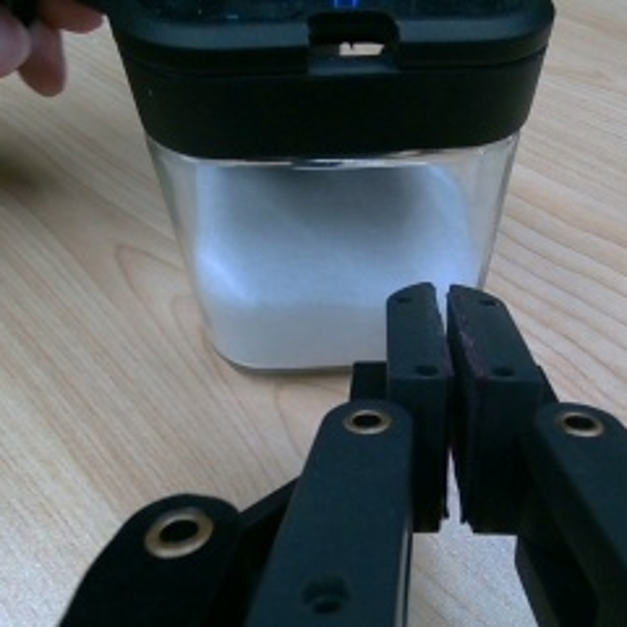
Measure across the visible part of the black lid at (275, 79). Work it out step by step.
Physical size ≈ 6.6 cm
Edges: (129, 79), (536, 79)
Size in pixels = 536 - 129 = 407 px
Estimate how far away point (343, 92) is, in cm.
8.6
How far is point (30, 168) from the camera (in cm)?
20.3
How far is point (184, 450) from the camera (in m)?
0.13
